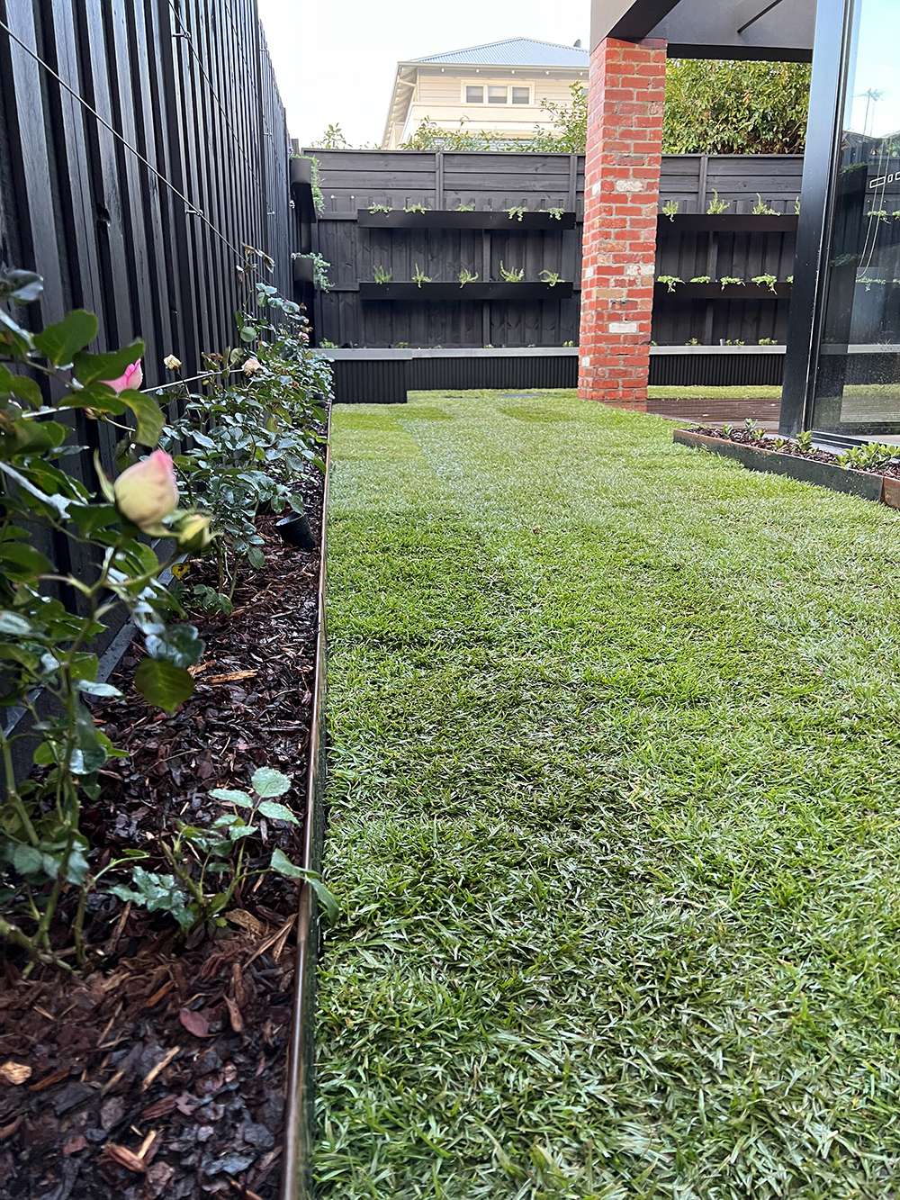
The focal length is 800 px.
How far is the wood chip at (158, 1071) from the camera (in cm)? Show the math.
Edges: (179, 1046), (141, 1090)
True size ~ 5.5 cm
Size in pixels = sqrt((179 - 141)**2 + (1090 - 1046)**2) = 58 px
Distance from the camera = focal length * true size / size in pixels = 800 * 5.5 / 58 = 75.9 cm
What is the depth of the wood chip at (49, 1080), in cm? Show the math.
Edges: (30, 1091), (70, 1069)
True size ~ 4.2 cm
Size in pixels = sqrt((70 - 30)**2 + (1091 - 1069)**2) = 46 px
Distance from the camera = focal length * true size / size in pixels = 800 * 4.2 / 46 = 73.0 cm
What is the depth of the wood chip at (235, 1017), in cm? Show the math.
Edges: (231, 998), (239, 1033)
True size ~ 3.7 cm
Size in pixels = sqrt((239 - 231)**2 + (1033 - 998)**2) = 36 px
Distance from the camera = focal length * true size / size in pixels = 800 * 3.7 / 36 = 82.2 cm
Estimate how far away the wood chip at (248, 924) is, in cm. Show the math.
Edges: (228, 911), (264, 932)
True size ~ 5.0 cm
Size in pixels = sqrt((264 - 228)**2 + (932 - 911)**2) = 42 px
Distance from the camera = focal length * true size / size in pixels = 800 * 5.0 / 42 = 95.2 cm
